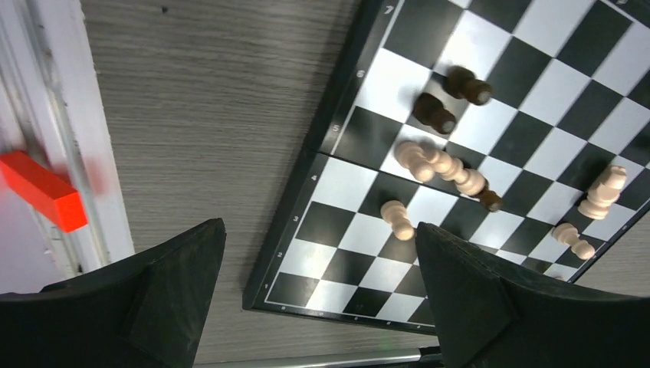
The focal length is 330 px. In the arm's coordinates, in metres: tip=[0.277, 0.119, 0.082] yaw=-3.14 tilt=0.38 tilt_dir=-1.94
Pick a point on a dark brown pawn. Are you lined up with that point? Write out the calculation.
Dark brown pawn: at (431, 114)
Spot straight below the gripper: (305, 169)
Error right in the picture ≈ 0.065 m
Error up in the picture ≈ 0.036 m
Picture right, in the arm's axes = (cos(yaw), sin(yaw)) = (cos(-3.14), sin(-3.14)) = (-1.000, -0.002)
Picture up, in the arm's axes = (-sin(yaw), cos(yaw)) = (0.002, -1.000)
Move = error right * picture right + error up * picture up = 0.065 * (-1.000, -0.002) + 0.036 * (0.002, -1.000) = (-0.065, -0.036) m
Target = tip + move = (0.277, 0.119) + (-0.065, -0.036) = (0.212, 0.083) m
Distance to move = sqrt((-0.065)^2 + (-0.036)^2) = 0.074 m
Lined up (within 0.02 m)? 0.074 >= 0.02, so no
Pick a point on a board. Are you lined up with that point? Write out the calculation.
Board: at (560, 126)
Spot straight below the gripper: (305, 169)
Error right in the picture ≈ 0.161 m
Error up in the picture ≈ 0.020 m
Picture right, in the arm's axes = (cos(yaw), sin(yaw)) = (cos(-3.14), sin(-3.14)) = (-1.000, -0.002)
Picture up, in the arm's axes = (-sin(yaw), cos(yaw)) = (0.002, -1.000)
Move = error right * picture right + error up * picture up = 0.161 * (-1.000, -0.002) + 0.020 * (0.002, -1.000) = (-0.161, -0.020) m
Target = tip + move = (0.277, 0.119) + (-0.161, -0.020) = (0.116, 0.099) m
Distance to move = sqrt((-0.161)^2 + (-0.020)^2) = 0.162 m
Lined up (within 0.02 m)? 0.162 >= 0.02, so no
